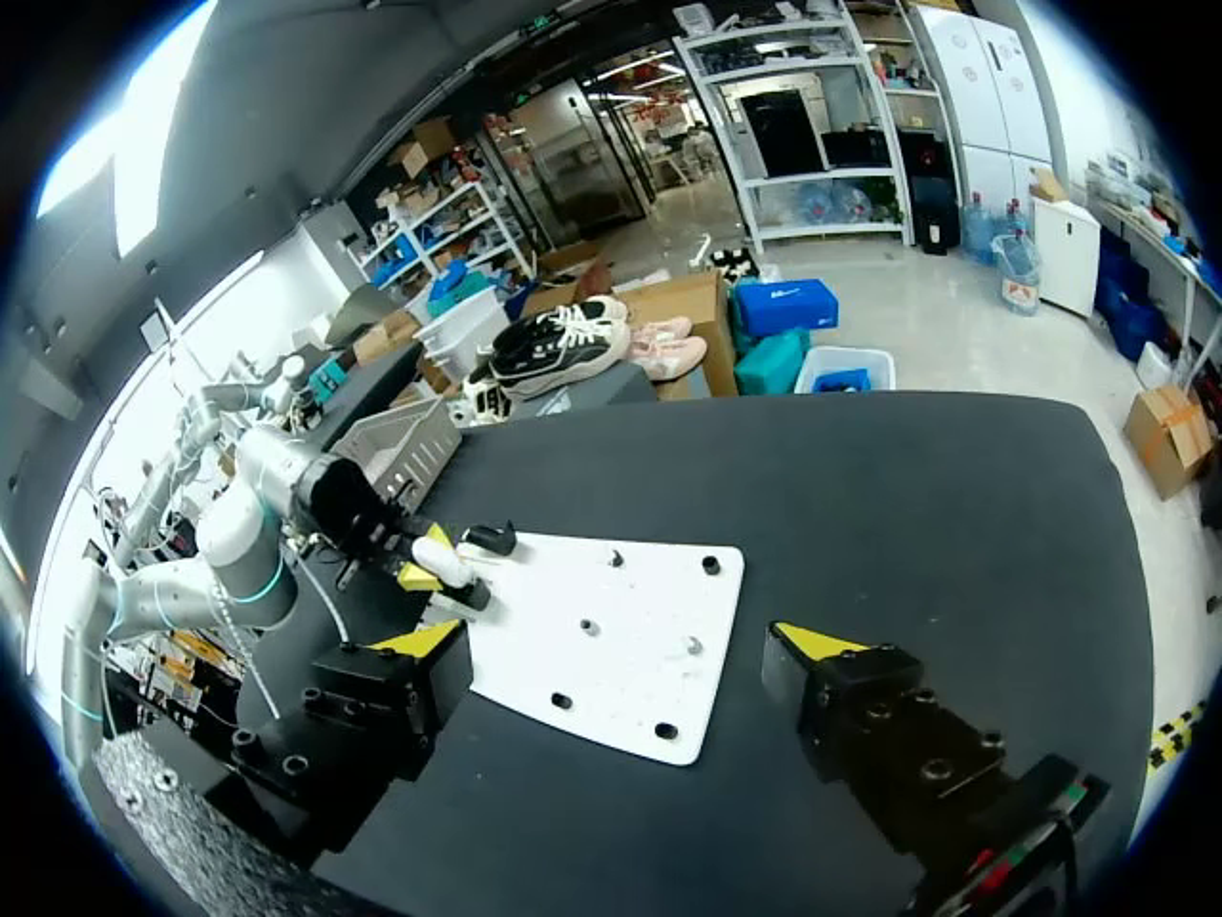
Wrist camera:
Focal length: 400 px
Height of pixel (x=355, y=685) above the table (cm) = 22
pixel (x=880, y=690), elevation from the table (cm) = 18
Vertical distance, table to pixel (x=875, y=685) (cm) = 18
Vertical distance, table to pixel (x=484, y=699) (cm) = 0
